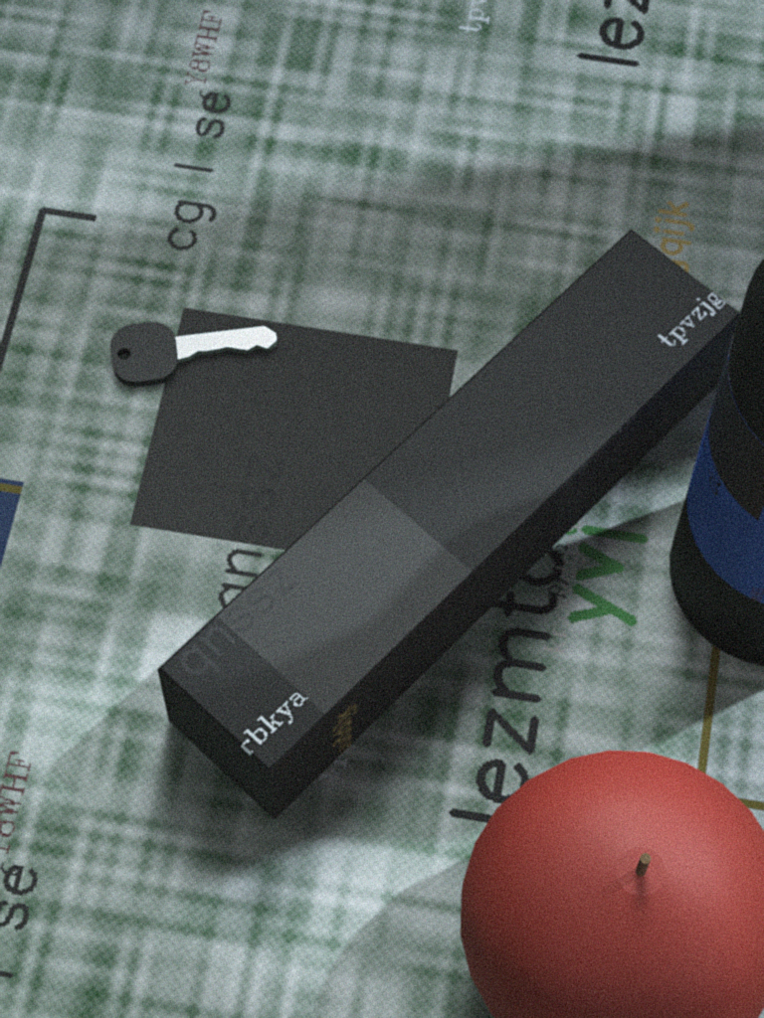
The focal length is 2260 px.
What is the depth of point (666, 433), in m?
0.66
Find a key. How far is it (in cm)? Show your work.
Pixel: (169, 350)
Edges: (112, 358), (276, 338)
Size in pixels = √((276 - 112)² + (358 - 338)²) = 165 px
True size ≈ 4.9 cm
Distance = focal length · true size / size in pixels = 2260 · 4.9 / 165 = 67.1 cm
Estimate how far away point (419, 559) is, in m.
0.60
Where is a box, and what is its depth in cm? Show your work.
Pixel: (447, 523)
Edges: (205, 755), (693, 276)
Size in pixels = √((693 - 205)² + (755 - 276)²) = 684 px
True size ≈ 19.2 cm
Distance = focal length · true size / size in pixels = 2260 · 19.2 / 684 = 63.4 cm
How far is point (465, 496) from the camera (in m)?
0.61
